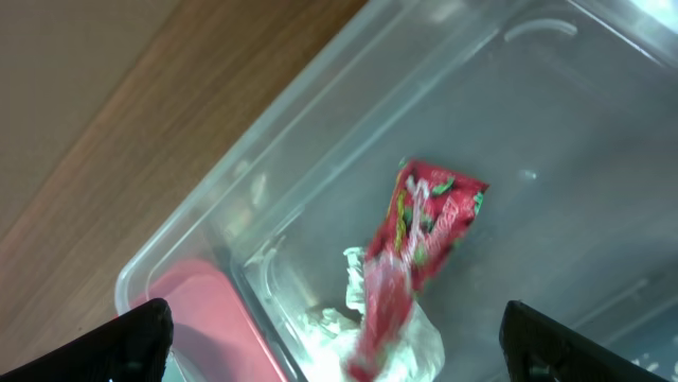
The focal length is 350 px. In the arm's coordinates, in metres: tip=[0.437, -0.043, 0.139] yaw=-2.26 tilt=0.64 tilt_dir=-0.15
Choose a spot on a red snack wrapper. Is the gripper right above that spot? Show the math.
Red snack wrapper: pixel (430, 229)
Where the gripper would land: (399, 274)
Offset right in the picture ≈ 0.016 m
Offset up in the picture ≈ 0.023 m
Picture right, in the arm's axes = (cos(yaw), sin(yaw)) = (cos(-2.26), sin(-2.26)) = (-0.636, -0.772)
Picture up, in the arm's axes = (-sin(yaw), cos(yaw)) = (0.772, -0.636)
Move = offset right · picture right + offset up · picture up = 0.016 · (-0.636, -0.772) + 0.023 · (0.772, -0.636) = (0.008, -0.027) m
New position = tip + move = (0.437, -0.043) + (0.008, -0.027) = (0.445, -0.070) m
Length of the move = √(0.008² + (-0.027)²) = 0.028 m
Lined up (within 0.02 m)? 0.028 ≥ 0.02, so no
